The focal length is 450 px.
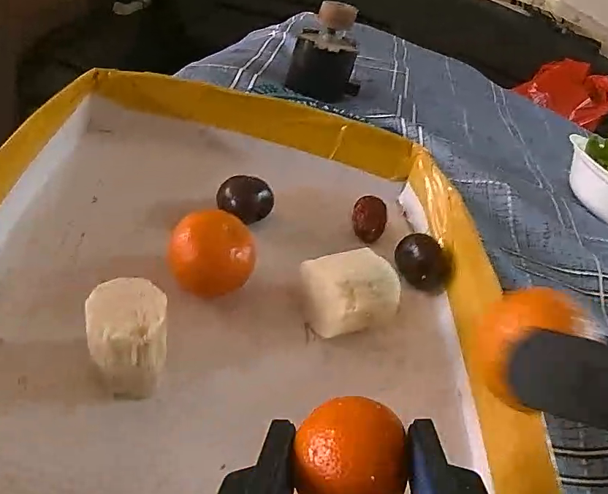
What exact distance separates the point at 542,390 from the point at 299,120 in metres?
0.23

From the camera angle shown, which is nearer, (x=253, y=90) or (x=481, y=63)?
(x=253, y=90)

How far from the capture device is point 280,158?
0.28 m

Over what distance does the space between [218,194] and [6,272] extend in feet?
0.36

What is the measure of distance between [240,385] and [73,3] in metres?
1.39

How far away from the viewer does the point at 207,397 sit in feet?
0.51

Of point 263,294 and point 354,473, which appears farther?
point 263,294

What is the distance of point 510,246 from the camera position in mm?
298

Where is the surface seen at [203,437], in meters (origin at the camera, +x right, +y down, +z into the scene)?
(-0.036, 0.064, 0.142)

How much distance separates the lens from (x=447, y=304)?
0.725ft

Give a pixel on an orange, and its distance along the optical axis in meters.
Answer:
(350,460), 0.093 meters

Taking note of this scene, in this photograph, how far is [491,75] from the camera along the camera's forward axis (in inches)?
53.04

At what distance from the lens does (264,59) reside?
433mm

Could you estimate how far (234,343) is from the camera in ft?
0.57

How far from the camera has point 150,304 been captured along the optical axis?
14.1cm

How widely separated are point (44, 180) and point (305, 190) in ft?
0.49

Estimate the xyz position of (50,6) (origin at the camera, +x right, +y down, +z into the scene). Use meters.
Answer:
(-0.727, -0.707, 0.997)

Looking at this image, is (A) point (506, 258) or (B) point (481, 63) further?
(B) point (481, 63)
